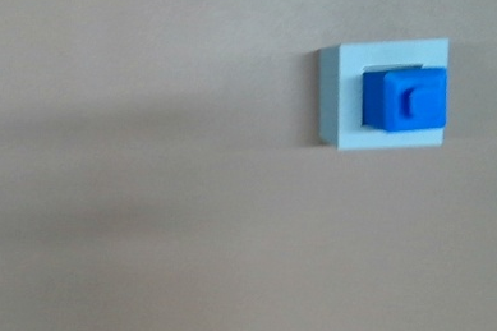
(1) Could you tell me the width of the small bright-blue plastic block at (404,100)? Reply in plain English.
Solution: 63 mm, roughly.
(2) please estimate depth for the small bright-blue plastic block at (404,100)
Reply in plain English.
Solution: Roughly 376 mm.
